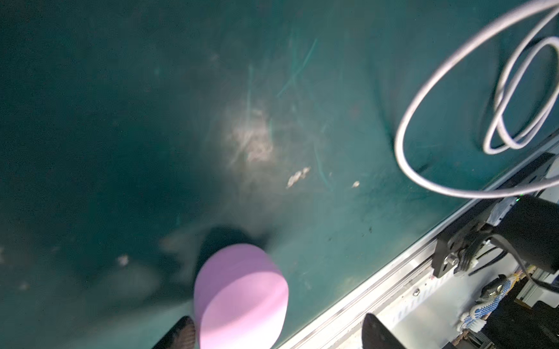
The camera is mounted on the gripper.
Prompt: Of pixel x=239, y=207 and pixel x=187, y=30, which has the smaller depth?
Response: Between pixel x=239, y=207 and pixel x=187, y=30, the one that comes first in depth is pixel x=187, y=30.

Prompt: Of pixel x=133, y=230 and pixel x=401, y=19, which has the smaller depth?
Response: Between pixel x=133, y=230 and pixel x=401, y=19, the one that comes first in depth is pixel x=133, y=230.

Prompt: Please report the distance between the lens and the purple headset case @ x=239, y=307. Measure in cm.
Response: The purple headset case @ x=239, y=307 appears at a camera distance of 8 cm.

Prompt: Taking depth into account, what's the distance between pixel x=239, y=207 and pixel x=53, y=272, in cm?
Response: The 3D distance between pixel x=239, y=207 and pixel x=53, y=272 comes to 7 cm.

